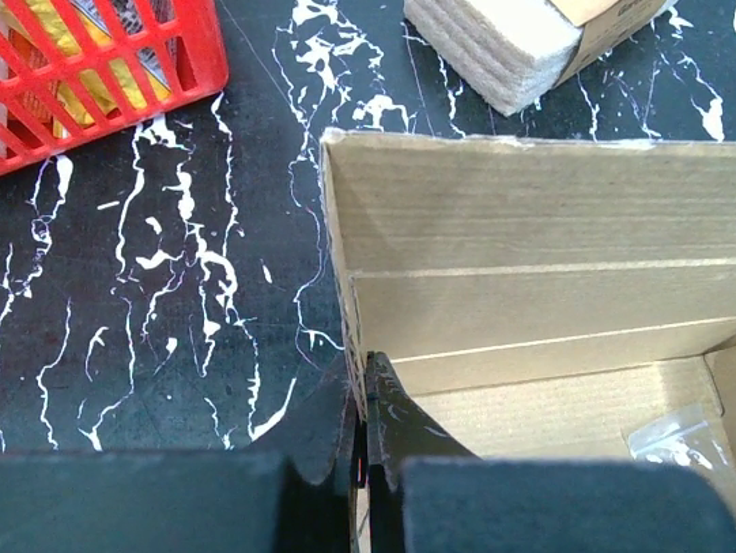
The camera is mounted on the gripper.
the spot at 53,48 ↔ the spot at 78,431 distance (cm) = 17
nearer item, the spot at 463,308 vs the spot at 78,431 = spot at 463,308
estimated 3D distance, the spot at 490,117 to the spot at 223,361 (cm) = 20
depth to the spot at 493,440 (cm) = 25
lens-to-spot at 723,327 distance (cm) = 22
